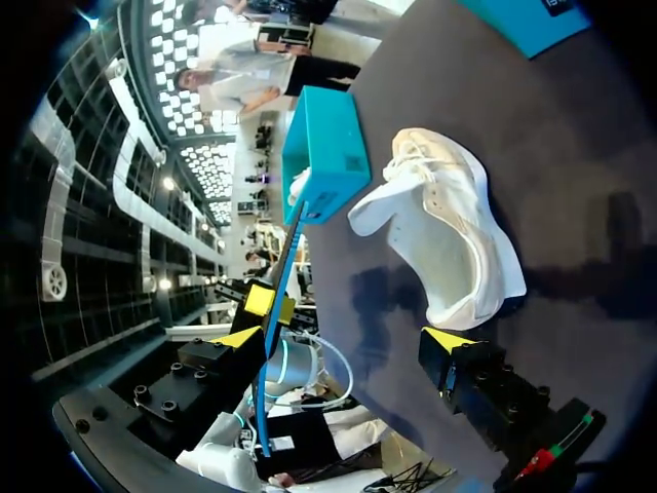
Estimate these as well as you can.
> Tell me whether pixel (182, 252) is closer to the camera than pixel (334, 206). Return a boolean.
False
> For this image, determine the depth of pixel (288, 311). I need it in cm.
It's 20.2 cm away.
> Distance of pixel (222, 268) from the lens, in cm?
It's roughly 701.0 cm from the lens.
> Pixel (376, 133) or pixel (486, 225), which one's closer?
The nearer one is pixel (486, 225).
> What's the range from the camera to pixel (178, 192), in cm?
Around 598.6 cm.
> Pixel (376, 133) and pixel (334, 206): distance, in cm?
approx 25.1 cm
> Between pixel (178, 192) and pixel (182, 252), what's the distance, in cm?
Around 220.3 cm, point to point.
